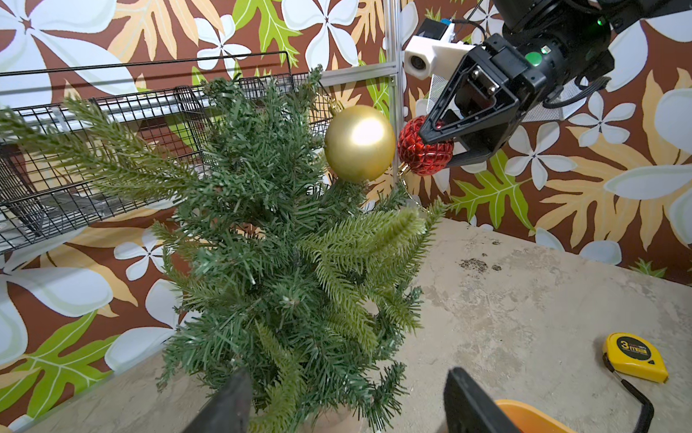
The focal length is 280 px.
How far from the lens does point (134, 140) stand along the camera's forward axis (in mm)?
167

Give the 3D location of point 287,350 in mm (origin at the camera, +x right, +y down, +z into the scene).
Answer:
(-46, 101, 227)

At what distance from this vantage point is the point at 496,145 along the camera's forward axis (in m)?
0.296

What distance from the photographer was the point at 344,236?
214 millimetres

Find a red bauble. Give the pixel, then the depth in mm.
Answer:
(422, 153), 271 mm

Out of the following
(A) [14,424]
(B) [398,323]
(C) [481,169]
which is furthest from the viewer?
(C) [481,169]

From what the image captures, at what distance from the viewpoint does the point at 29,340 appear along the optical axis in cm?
44.2

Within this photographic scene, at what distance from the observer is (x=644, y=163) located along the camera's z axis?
52.2 cm

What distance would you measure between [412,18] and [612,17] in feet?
2.015

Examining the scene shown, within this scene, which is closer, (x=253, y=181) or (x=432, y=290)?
(x=253, y=181)

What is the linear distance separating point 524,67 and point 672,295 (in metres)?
0.529

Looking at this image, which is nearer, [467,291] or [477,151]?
[477,151]

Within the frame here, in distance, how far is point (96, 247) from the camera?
0.474 meters

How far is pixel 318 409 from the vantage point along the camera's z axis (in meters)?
0.202

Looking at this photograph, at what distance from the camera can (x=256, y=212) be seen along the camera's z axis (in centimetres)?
23.9

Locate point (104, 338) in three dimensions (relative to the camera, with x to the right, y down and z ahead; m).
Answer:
(-0.429, 0.204, 0.507)

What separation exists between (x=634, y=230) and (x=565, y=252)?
0.409 ft

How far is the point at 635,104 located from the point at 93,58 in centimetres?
88.2
